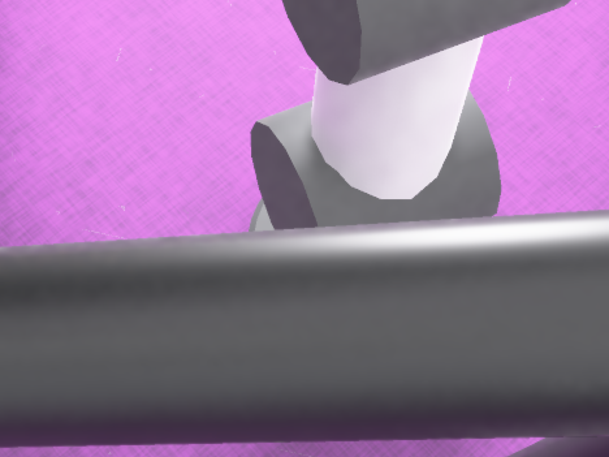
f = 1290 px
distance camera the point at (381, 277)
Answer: about 22.4cm
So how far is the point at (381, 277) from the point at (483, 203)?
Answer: about 50.7cm
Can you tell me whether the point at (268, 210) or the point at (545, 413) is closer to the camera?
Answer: the point at (545, 413)
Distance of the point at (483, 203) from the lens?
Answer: about 72.4cm
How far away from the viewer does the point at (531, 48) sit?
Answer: about 95.1cm
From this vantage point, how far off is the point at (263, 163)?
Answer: about 74.2cm
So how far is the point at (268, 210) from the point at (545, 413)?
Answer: about 55.4cm
